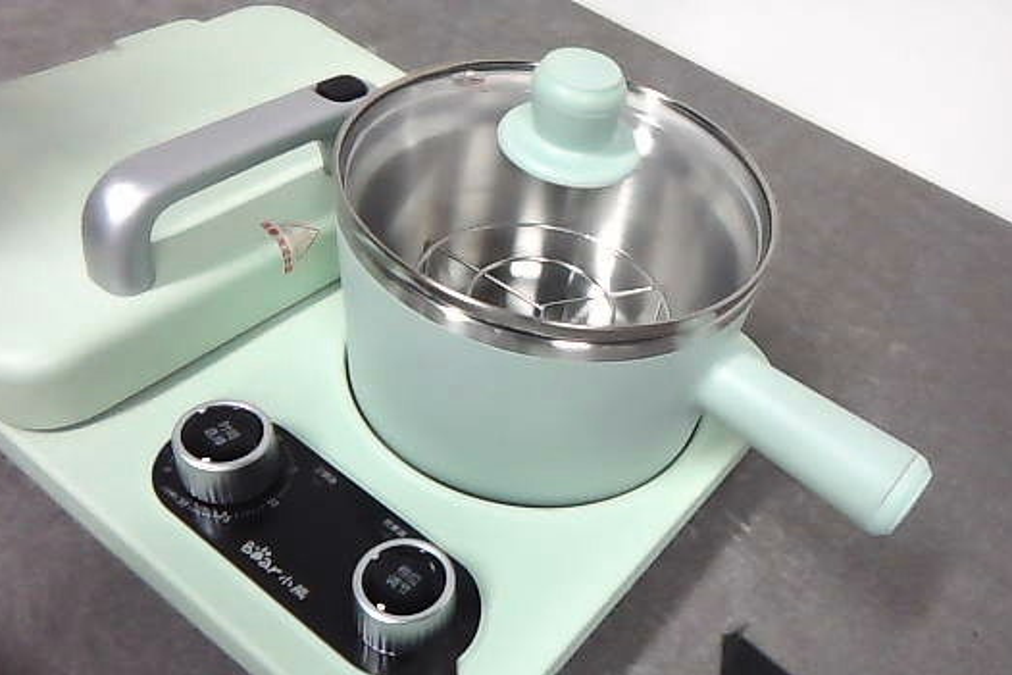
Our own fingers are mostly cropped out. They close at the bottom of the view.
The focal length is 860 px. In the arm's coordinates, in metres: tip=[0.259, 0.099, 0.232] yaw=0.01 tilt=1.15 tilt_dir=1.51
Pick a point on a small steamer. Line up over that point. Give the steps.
Small steamer: at (531, 395)
Spot straight below the gripper: below the image
Offset right in the image ≈ -0.007 m
Offset up in the image ≈ 0.147 m
Image right, in the arm's axes = (cos(yaw), sin(yaw)) = (cos(0.01), sin(0.01)) = (1.000, 0.010)
Image up, in the arm's axes = (-sin(yaw), cos(yaw)) = (-0.010, 1.000)
Move = offset right × image right + offset up × image up = -0.007 × (1.000, 0.010) + 0.147 × (-0.010, 1.000) = (-0.008, 0.147) m
Target = tip + move = (0.259, 0.099) + (-0.008, 0.147) = (0.251, 0.246) m
Length of the move = √((-0.008)² + 0.147²) = 0.147 m
Lined up already (within 0.02 m)? 0.147 ≥ 0.02, so no
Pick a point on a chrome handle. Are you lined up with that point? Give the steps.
Chrome handle: at (170, 195)
Spot straight below the gripper: below the image
Offset right in the image ≈ -0.139 m
Offset up in the image ≈ 0.215 m
Image right, in the arm's axes = (cos(yaw), sin(yaw)) = (cos(0.01), sin(0.01)) = (1.000, 0.010)
Image up, in the arm's axes = (-sin(yaw), cos(yaw)) = (-0.010, 1.000)
Move = offset right × image right + offset up × image up = -0.139 × (1.000, 0.010) + 0.215 × (-0.010, 1.000) = (-0.141, 0.214) m
Target = tip + move = (0.259, 0.099) + (-0.141, 0.214) = (0.118, 0.313) m
Length of the move = √((-0.141)² + 0.214²) = 0.256 m
Lined up (within 0.02 m)? 0.256 ≥ 0.02, so no
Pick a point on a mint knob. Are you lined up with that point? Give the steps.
Mint knob: at (558, 110)
Spot straight below the gripper: below the image
Offset right in the image ≈ -0.008 m
Offset up in the image ≈ 0.213 m
Image right, in the arm's axes = (cos(yaw), sin(yaw)) = (cos(0.01), sin(0.01)) = (1.000, 0.010)
Image up, in the arm's axes = (-sin(yaw), cos(yaw)) = (-0.010, 1.000)
Move = offset right × image right + offset up × image up = -0.008 × (1.000, 0.010) + 0.213 × (-0.010, 1.000) = (-0.010, 0.213) m
Target = tip + move = (0.259, 0.099) + (-0.010, 0.213) = (0.249, 0.312) m
Length of the move = √((-0.010)² + 0.213²) = 0.213 m
Lined up (within 0.02 m)? 0.213 ≥ 0.02, so no
